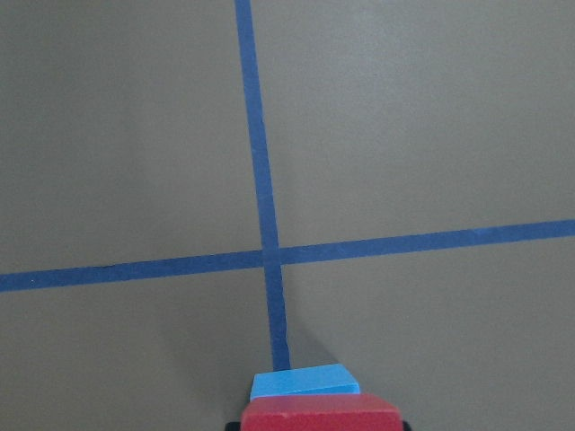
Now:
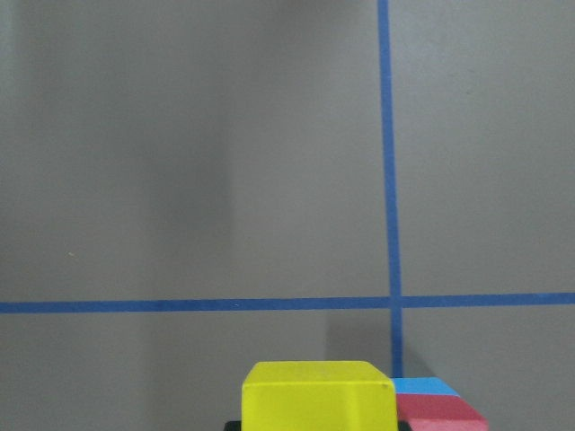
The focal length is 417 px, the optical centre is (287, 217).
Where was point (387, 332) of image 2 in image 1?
[259, 303]
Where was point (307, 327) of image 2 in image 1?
[138, 305]
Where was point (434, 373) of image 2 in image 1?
[332, 359]
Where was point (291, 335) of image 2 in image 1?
[114, 319]
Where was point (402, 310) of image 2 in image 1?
[280, 267]
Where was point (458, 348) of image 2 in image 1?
[365, 318]
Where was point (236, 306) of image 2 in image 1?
[29, 282]
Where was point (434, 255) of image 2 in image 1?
[321, 185]
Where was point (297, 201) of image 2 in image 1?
[120, 123]
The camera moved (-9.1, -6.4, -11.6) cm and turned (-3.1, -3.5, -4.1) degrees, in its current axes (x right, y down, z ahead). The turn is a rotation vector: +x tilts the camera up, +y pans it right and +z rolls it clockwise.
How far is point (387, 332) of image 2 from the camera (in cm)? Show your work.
Match in image 1: (259, 303)
Lens distortion: small
With the camera's turn undone = (259, 303) rotated by (3.1, 3.5, 4.1) degrees = (279, 278)
Shift in x = 279 - 387 = -108 px
Pixels from centre = 279 - 287 = -8 px
Depth = (focal length * move right - pixels from centre * move ahead) / shift = (417 * (-9.1) - (-8) * (-11.6)) / (-108) = (-3794.7 - 92.8) / (-108) = -3887.5 / (-108) = 36.0 cm
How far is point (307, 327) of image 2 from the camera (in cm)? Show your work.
Match in image 1: (138, 305)
Lens distortion: small
With the camera's turn undone = (138, 305) rotated by (3.1, 3.5, 4.1) degrees = (162, 271)
Shift in x = 162 - 307 = -145 px
Pixels from centre = 162 - 287 = -125 px
Depth = (focal length * move right - pixels from centre * move ahead) / shift = (417 * (-9.1) - (-125) * (-11.6)) / (-145) = (-3794.7 - 1450) / (-145) = -5244.7 / (-145) = 36.2 cm
